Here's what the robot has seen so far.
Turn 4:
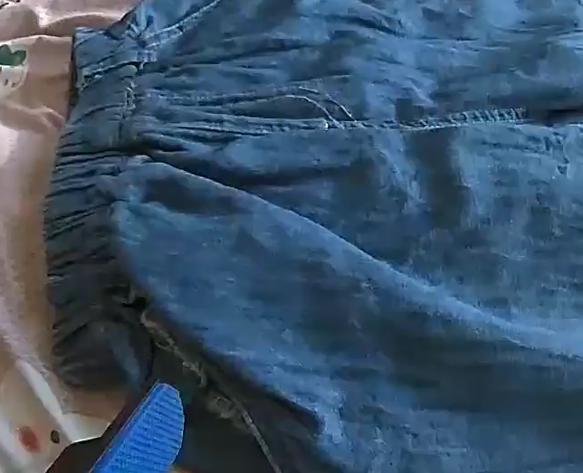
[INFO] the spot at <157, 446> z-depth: 10.4 cm
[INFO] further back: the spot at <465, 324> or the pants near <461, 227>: the pants near <461, 227>
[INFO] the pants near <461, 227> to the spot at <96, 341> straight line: 13.7 cm
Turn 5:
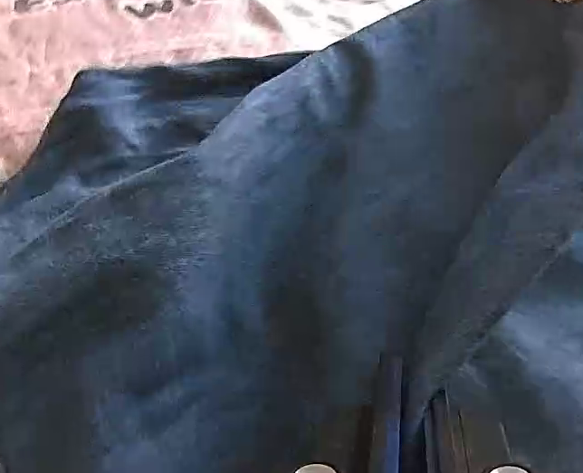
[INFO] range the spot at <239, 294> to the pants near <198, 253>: 1.4 cm
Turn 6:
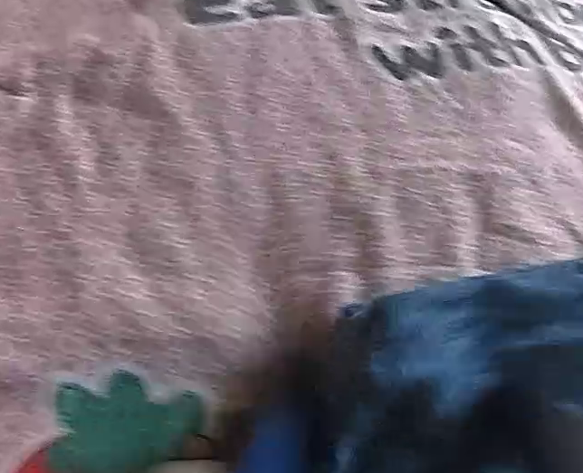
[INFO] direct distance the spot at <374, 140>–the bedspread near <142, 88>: 6.6 cm
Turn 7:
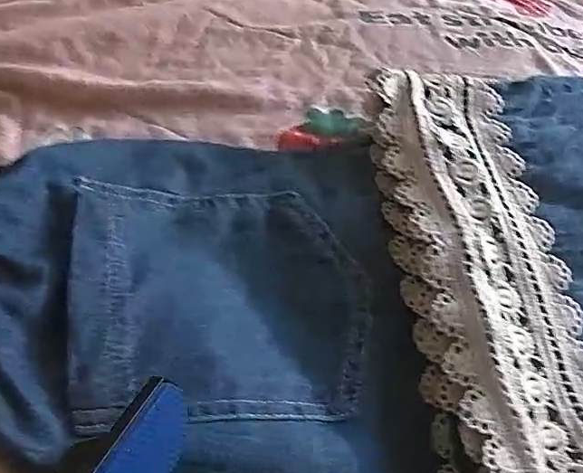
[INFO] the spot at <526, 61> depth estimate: 35.4 cm
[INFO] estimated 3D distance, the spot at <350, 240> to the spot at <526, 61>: 22.8 cm
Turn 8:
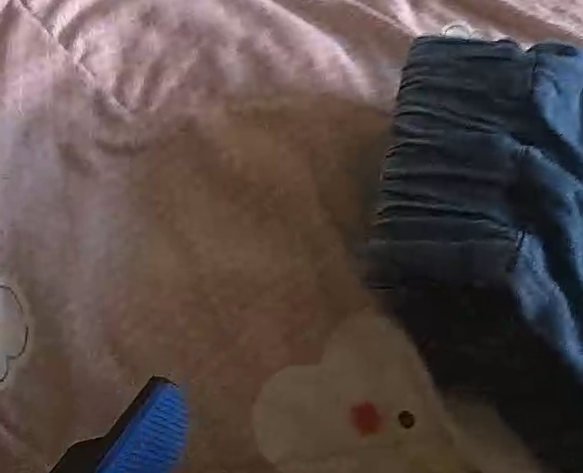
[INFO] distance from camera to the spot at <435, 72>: 14.7 cm
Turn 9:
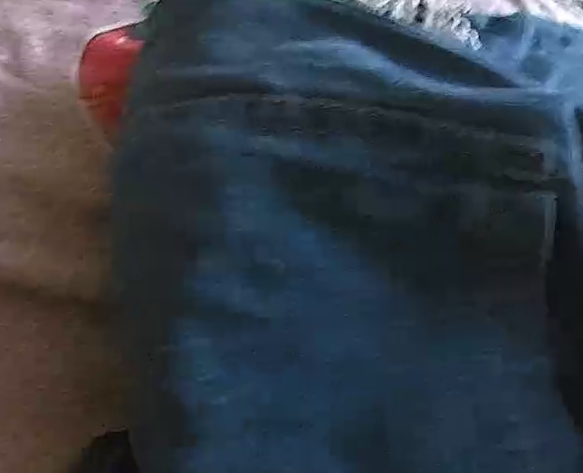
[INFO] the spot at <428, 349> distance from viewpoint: 8.4 cm
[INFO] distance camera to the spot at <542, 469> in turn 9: 7.7 cm
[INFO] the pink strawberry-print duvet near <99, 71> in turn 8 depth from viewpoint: 19.0 cm
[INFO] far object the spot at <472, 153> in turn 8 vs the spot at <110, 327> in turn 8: the spot at <110, 327> in turn 8
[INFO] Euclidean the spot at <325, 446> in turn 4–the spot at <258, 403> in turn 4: 2.3 cm
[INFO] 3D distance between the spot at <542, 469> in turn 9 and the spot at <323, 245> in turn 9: 5.1 cm
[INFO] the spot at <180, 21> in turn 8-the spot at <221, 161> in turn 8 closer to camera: the spot at <221, 161> in turn 8
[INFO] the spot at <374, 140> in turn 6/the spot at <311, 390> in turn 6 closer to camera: the spot at <311, 390> in turn 6
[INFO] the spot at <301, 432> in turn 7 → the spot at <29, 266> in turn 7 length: 10.8 cm
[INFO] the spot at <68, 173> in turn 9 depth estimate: 12.7 cm
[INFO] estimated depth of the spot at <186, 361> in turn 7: 17.6 cm
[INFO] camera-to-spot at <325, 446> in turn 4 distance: 15.3 cm
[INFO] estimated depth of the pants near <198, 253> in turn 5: 13.6 cm
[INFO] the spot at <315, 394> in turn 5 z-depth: 13.3 cm
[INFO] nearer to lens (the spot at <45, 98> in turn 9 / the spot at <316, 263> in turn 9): the spot at <316, 263> in turn 9
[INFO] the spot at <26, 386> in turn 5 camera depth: 12.1 cm
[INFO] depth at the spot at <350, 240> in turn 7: 22.6 cm
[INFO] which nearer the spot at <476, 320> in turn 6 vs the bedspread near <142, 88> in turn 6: the spot at <476, 320> in turn 6
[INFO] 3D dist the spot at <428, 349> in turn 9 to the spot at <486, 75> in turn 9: 6.2 cm
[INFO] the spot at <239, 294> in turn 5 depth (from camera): 13.7 cm
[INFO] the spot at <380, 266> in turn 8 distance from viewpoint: 13.3 cm
